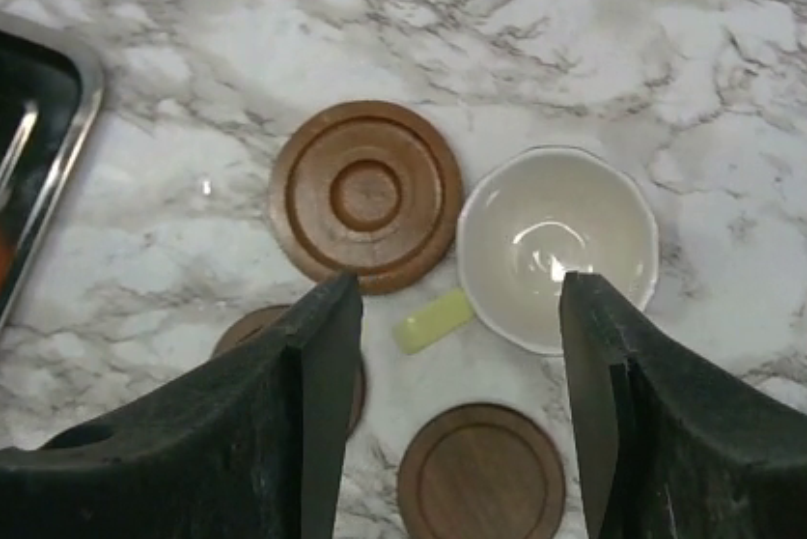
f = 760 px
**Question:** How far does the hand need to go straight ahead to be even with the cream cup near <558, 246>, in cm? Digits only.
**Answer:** 11.1

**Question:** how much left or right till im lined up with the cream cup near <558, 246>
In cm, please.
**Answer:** right by 3.6

